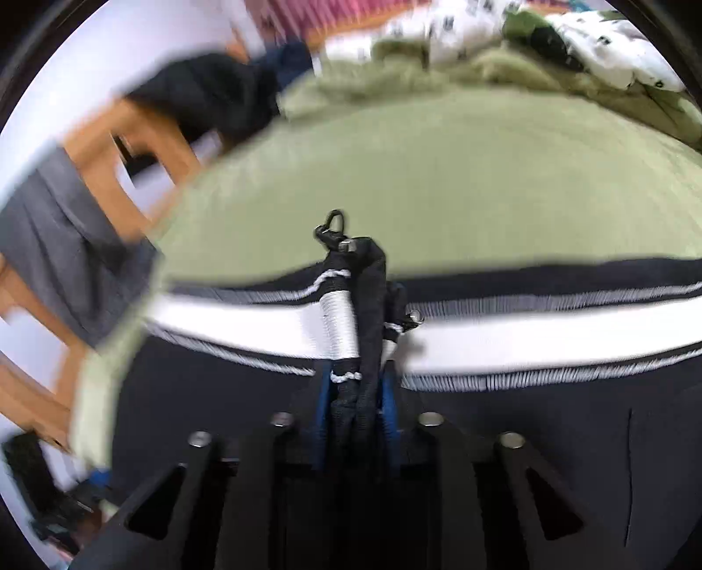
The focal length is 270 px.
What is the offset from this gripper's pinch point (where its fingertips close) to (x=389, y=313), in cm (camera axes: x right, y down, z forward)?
(1.5, -2.9, 0.1)

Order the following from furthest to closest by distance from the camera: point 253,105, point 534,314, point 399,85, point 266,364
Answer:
point 253,105
point 399,85
point 266,364
point 534,314

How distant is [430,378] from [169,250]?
0.540 m

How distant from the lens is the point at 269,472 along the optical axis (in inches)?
2.20

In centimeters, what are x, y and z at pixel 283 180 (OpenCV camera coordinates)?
(-11.8, -19.3, 40.1)

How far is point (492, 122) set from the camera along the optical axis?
0.985ft

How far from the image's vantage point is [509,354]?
0.122 metres

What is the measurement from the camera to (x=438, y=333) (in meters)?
0.144

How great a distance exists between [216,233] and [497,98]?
56.1cm

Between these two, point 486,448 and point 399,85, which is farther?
point 399,85

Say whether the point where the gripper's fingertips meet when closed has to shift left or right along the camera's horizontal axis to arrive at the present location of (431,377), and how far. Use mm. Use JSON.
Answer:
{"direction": "right", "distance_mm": 38}

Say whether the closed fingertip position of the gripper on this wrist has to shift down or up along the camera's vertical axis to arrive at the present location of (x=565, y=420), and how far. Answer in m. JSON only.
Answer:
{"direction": "down", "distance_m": 0.023}

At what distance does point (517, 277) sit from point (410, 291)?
6.7 cm

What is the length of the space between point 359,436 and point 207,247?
0.379m

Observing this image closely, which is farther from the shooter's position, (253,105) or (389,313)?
(253,105)

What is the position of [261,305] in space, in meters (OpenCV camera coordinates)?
(-0.074, 0.005, 0.204)

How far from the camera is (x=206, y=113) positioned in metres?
0.526

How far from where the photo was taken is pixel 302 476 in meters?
0.062

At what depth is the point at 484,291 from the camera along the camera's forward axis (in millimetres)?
144

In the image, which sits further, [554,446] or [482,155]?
[482,155]

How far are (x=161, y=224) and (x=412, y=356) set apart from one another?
0.692 m

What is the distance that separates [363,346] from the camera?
116 mm

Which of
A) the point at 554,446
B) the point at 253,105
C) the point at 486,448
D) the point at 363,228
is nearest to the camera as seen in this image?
the point at 486,448

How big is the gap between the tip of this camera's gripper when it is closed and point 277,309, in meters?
0.094

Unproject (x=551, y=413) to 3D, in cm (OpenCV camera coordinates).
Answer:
(9.6, 5.6, 9.8)

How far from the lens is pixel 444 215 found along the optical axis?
222 millimetres

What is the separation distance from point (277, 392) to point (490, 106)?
51.4 centimetres
